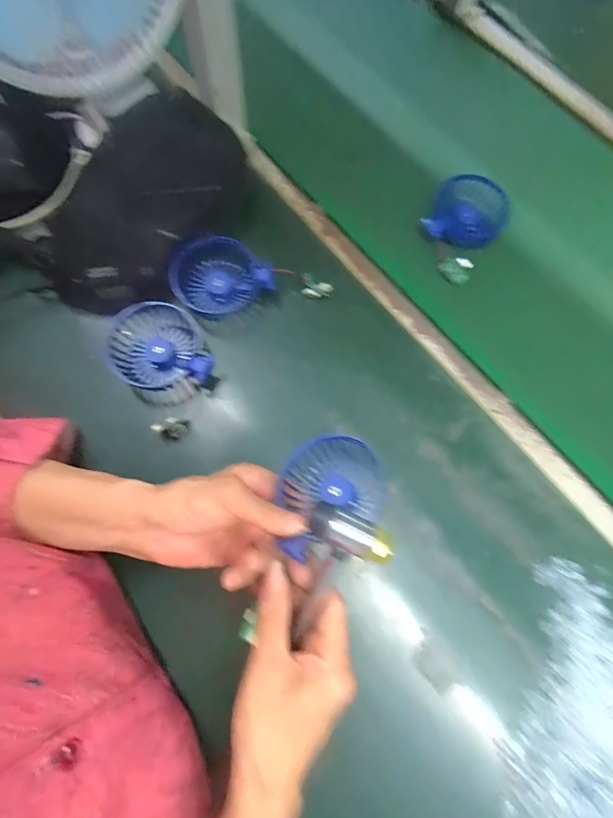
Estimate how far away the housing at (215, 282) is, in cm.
40.6
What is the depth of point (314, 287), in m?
0.411
